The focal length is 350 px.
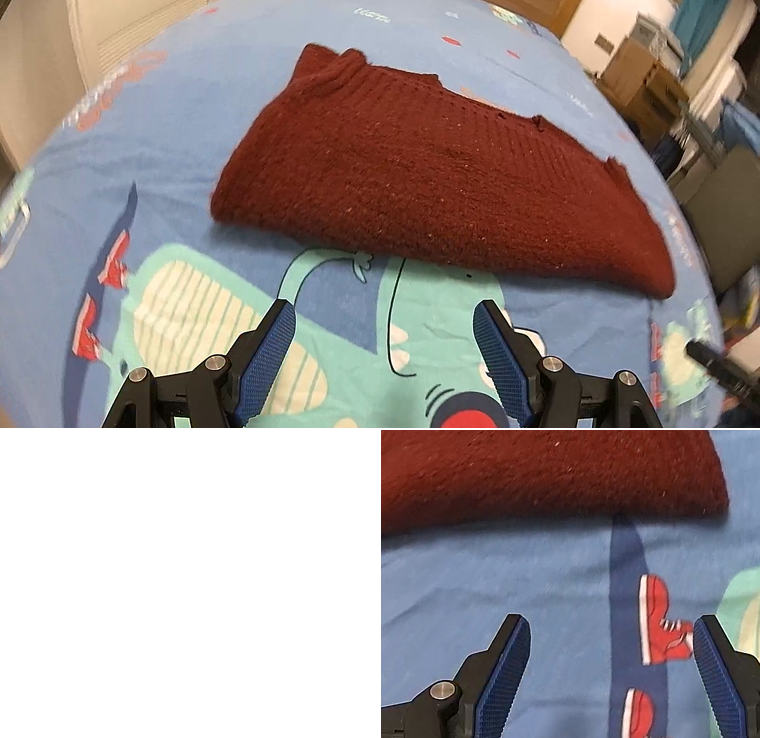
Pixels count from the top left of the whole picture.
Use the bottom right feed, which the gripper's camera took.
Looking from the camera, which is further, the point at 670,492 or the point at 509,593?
the point at 509,593

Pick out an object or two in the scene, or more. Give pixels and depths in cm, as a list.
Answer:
- sweater (503, 443): 21.2 cm

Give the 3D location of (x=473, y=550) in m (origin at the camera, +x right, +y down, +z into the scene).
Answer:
(-0.067, -0.021, 0.231)

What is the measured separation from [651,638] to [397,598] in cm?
18.3

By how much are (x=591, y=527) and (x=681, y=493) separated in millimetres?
59

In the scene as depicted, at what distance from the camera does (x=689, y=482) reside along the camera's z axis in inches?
7.03

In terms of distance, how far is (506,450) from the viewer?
206 mm

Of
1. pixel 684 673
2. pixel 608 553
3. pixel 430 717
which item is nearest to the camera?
pixel 430 717

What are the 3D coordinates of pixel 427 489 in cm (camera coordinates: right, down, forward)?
(-9.7, -5.9, 21.2)

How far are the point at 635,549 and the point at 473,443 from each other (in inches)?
5.15

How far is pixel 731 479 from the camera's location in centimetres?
20.4

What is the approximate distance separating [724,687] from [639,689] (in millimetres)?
97

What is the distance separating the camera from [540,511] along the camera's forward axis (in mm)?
206

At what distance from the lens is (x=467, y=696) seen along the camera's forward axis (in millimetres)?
83

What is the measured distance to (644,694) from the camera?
0.174m

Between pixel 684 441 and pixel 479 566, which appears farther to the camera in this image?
pixel 479 566

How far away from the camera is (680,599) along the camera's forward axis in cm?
18.5

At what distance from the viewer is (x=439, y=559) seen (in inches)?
9.34
